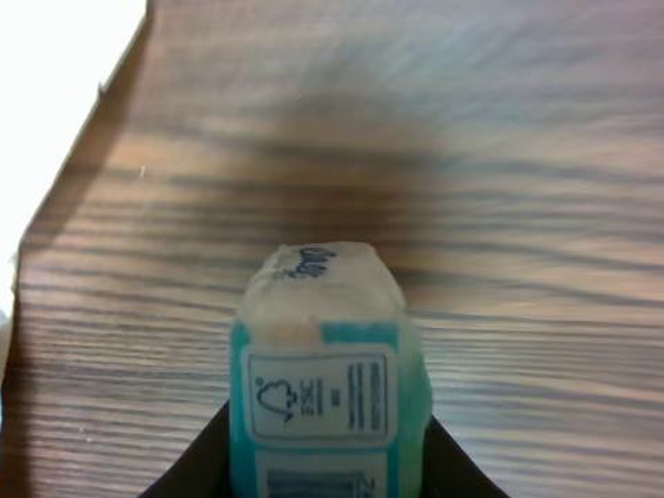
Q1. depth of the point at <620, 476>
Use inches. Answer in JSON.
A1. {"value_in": 5.0}

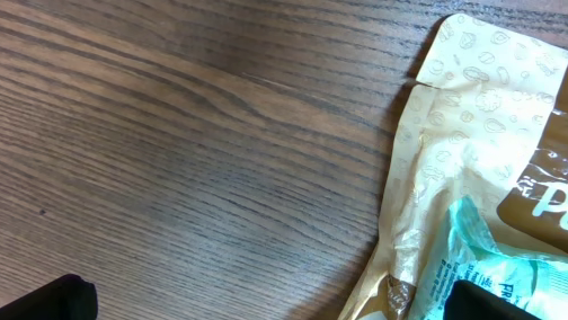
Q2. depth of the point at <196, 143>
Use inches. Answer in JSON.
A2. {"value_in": 6.4}

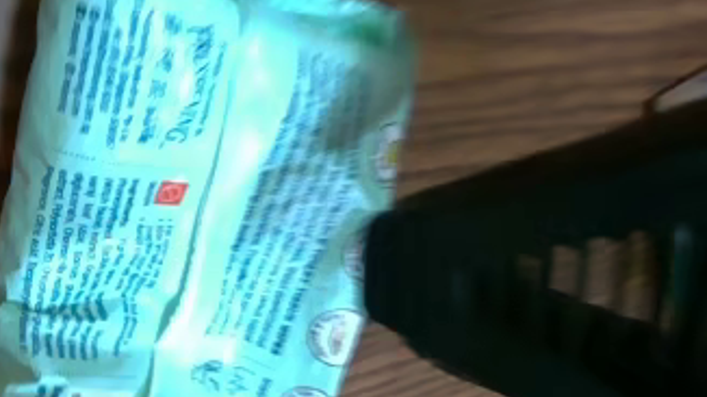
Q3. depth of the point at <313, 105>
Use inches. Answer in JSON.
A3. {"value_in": 5.1}

